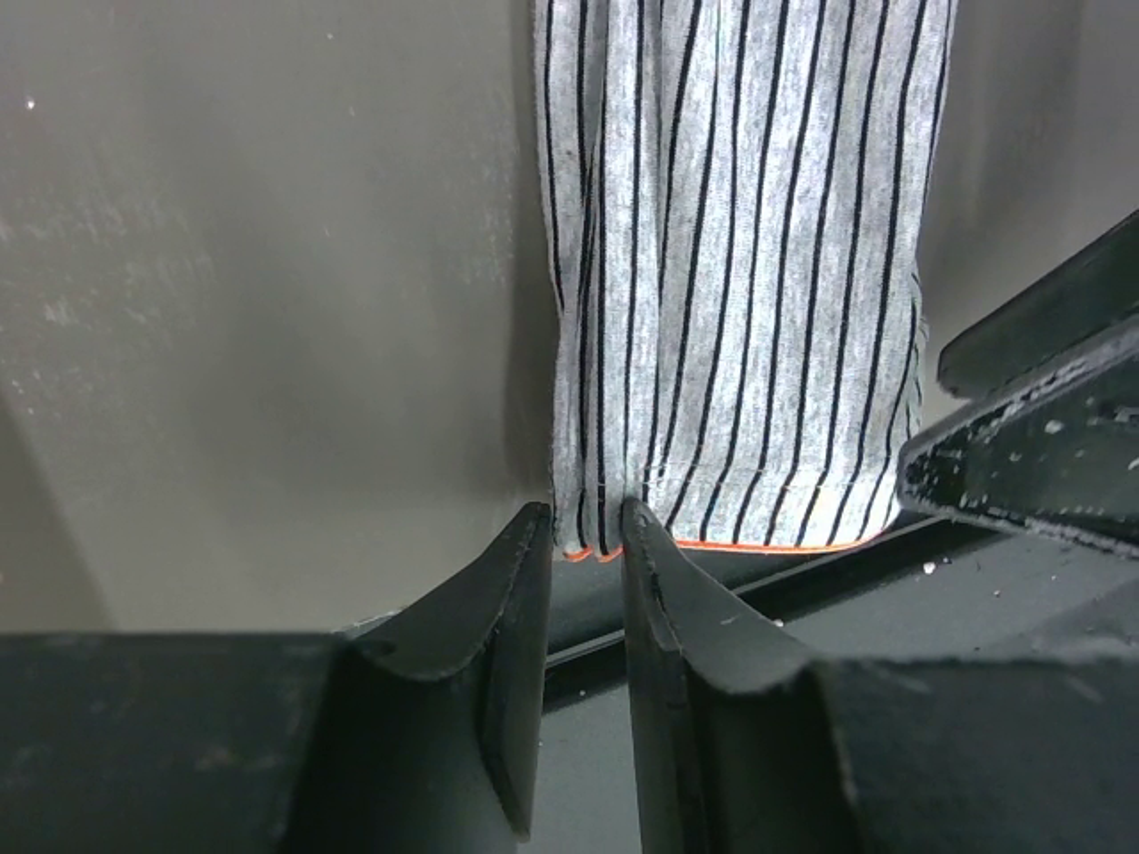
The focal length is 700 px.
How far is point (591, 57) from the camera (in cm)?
12.4
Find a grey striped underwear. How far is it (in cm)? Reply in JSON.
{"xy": [737, 146], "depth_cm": 12.3}
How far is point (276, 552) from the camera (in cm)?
14.1
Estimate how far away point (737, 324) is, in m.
0.131
